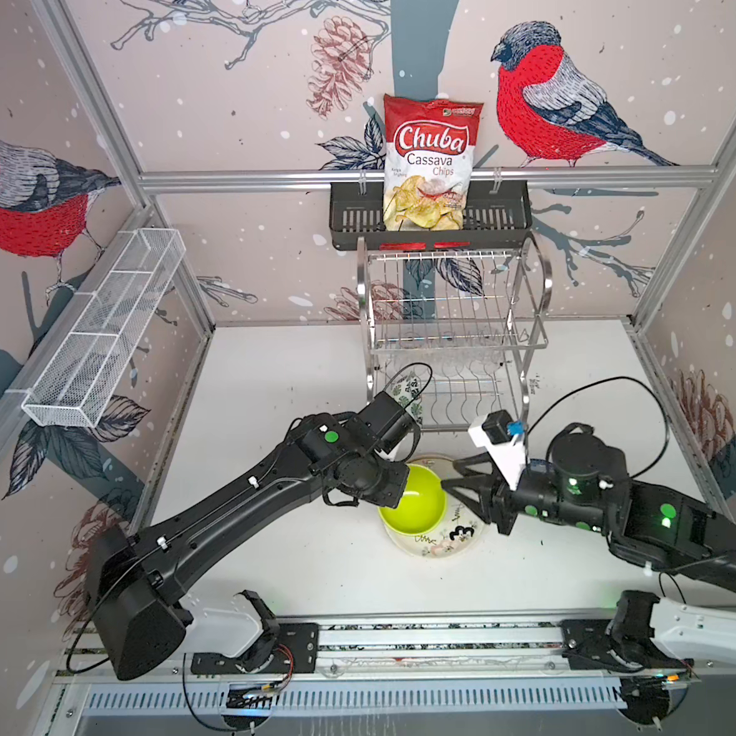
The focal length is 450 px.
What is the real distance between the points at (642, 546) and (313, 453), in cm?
36.2
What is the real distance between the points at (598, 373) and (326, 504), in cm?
81.8
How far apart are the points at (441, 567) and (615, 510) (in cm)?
44.5
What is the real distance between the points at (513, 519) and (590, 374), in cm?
66.3
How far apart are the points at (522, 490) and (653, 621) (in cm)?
30.5
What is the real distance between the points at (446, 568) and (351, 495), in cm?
28.0
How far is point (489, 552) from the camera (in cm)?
84.8
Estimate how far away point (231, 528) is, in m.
0.440
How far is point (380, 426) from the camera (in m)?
0.573
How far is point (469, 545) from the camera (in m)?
0.813
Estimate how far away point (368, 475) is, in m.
0.599
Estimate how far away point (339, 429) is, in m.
0.541
